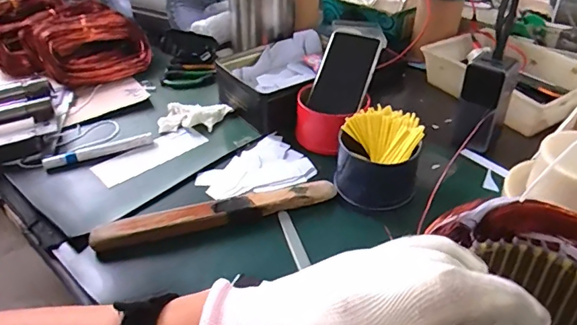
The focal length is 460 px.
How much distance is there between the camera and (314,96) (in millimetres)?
667

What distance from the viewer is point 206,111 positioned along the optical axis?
0.709 metres

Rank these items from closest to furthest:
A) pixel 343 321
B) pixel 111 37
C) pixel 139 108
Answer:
pixel 343 321, pixel 139 108, pixel 111 37

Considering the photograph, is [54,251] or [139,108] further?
[139,108]

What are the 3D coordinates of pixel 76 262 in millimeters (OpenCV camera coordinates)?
(-233, 109, 513)

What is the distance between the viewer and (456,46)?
81.8 cm

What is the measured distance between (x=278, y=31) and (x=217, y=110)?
8.92 inches

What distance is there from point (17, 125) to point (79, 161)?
0.121 meters

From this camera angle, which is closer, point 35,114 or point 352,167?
point 352,167

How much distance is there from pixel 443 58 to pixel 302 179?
359 millimetres

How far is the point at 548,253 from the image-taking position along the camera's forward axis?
1.014 ft

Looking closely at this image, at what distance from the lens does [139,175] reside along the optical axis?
0.616 metres

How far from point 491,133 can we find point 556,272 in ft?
1.210

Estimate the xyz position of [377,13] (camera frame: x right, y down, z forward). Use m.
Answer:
(0.178, -0.297, 0.910)

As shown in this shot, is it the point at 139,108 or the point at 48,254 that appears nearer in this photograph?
the point at 48,254

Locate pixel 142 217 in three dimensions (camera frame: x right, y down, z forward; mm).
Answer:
(-164, 61, 520)

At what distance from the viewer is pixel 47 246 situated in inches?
20.76

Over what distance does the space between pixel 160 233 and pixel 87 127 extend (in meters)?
0.286

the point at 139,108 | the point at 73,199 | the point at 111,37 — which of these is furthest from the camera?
the point at 111,37

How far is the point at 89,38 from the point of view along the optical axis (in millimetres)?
837

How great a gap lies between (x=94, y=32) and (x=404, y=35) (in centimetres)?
59.4

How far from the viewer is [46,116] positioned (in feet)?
2.247

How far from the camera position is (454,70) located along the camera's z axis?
0.775m
